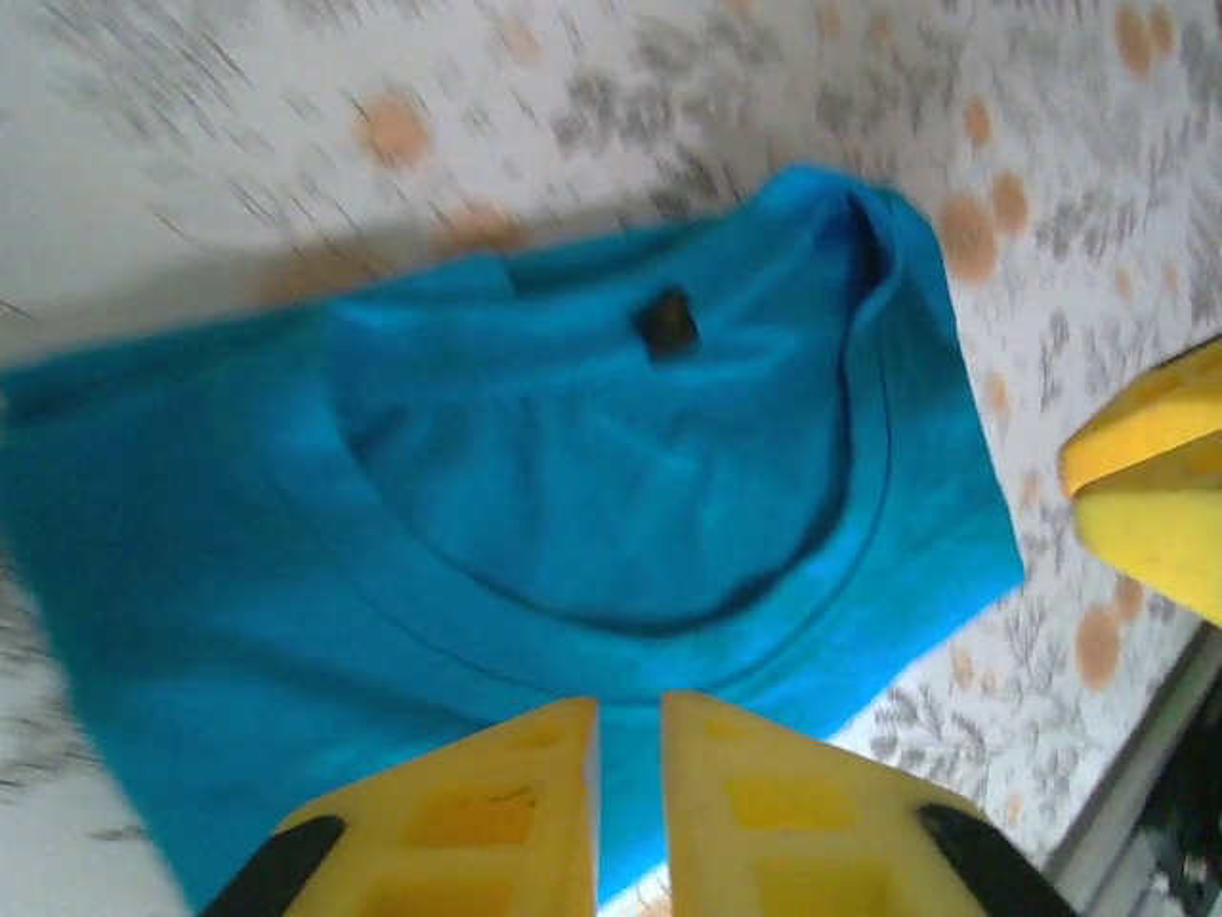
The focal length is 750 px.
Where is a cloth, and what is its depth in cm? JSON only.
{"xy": [535, 497], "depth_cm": 16.6}
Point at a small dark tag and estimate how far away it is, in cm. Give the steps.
Position in the image: (665, 321)
Opposite edges: (654, 299), (683, 353)
Size in pixels = sqrt((683 - 654)^2 + (353 - 299)^2) = 61 px
True size: about 1.5 cm
Distance from the camera = focal length * true size / size in pixels = 750 * 1.5 / 61 = 18.4 cm
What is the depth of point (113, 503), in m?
0.13
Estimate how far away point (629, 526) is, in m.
0.18
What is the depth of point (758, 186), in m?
0.25
